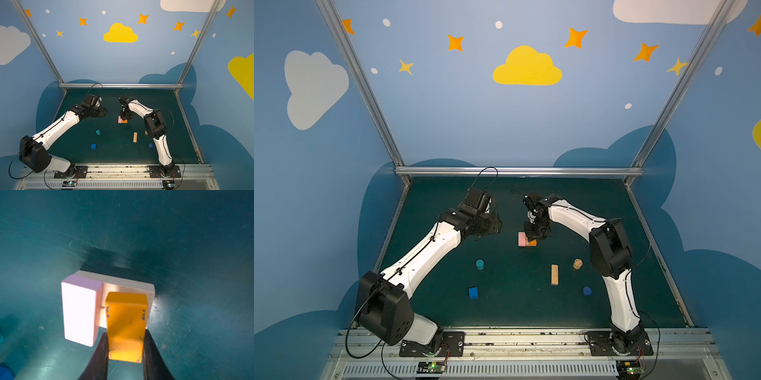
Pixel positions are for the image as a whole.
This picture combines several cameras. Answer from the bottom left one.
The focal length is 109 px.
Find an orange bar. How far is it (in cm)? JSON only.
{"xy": [126, 318], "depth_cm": 7.2}
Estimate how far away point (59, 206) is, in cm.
9.0
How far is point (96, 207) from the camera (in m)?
0.09
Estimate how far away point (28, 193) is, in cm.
9.1
